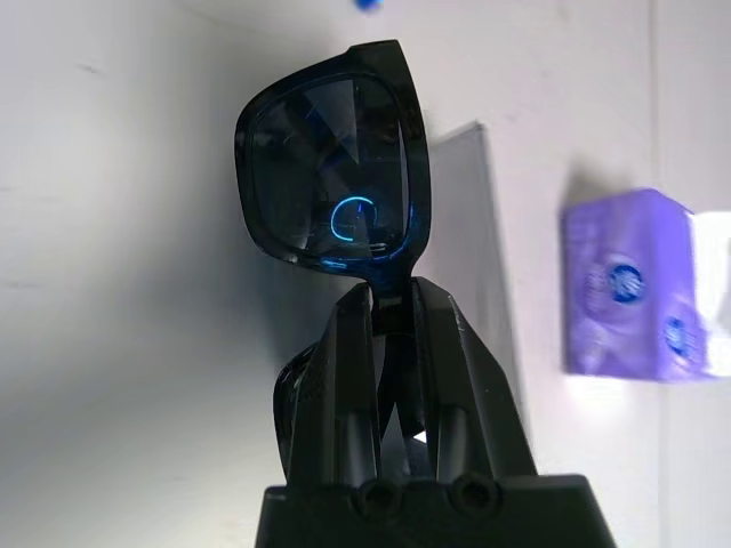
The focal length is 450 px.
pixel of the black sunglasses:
<326, 171>
